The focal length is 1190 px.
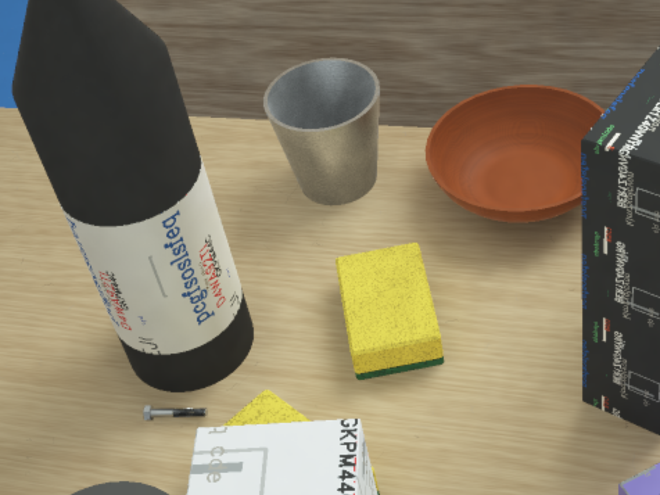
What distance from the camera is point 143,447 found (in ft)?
2.508

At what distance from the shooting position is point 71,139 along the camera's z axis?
639 millimetres

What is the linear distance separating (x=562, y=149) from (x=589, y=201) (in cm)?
28.9

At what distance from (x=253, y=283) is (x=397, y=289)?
11.9cm

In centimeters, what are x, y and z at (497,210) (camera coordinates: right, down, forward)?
(11.5, -2.6, 81.1)

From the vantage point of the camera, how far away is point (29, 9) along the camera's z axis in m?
0.622

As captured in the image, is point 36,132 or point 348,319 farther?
point 348,319

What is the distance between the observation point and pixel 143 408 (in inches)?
31.00

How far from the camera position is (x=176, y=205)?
2.264 feet

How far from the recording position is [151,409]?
0.775 metres

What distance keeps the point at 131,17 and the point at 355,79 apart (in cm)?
27.4

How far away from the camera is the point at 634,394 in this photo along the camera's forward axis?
696 mm

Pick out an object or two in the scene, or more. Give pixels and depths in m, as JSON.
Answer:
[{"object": "bowl", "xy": [513, 151], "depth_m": 0.903}]

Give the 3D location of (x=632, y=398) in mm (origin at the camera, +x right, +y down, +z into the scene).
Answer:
(180, 90, 699)

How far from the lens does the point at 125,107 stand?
63.2 centimetres

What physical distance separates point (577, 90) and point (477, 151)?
0.394 m
